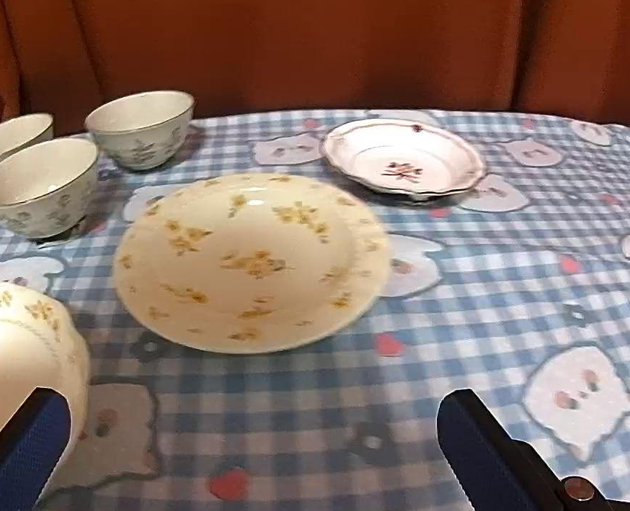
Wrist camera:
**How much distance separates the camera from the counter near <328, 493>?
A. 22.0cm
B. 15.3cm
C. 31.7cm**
A

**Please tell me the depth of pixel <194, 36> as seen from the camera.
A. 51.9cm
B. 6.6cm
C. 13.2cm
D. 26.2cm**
A

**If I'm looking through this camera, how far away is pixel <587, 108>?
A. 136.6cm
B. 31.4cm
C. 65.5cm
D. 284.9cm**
C

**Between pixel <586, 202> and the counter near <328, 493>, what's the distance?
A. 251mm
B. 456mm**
B

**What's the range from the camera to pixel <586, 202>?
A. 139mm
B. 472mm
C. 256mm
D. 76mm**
B

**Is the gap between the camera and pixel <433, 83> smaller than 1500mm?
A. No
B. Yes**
B

